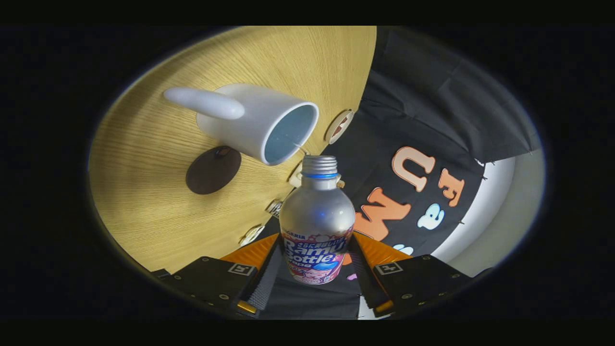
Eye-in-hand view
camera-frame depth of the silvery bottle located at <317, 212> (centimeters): 10.6
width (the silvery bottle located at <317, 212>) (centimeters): 5.9
